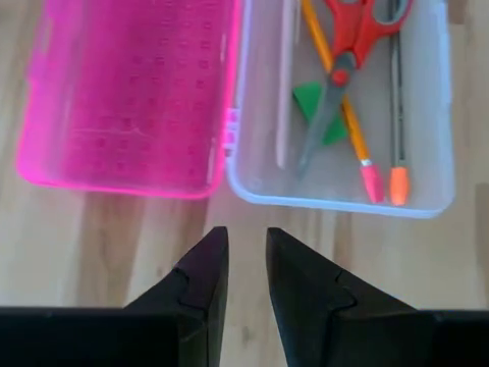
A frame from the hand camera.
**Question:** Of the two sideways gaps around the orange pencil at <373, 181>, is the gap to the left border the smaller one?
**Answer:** no

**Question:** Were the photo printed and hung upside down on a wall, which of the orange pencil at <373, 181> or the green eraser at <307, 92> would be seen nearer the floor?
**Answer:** the green eraser

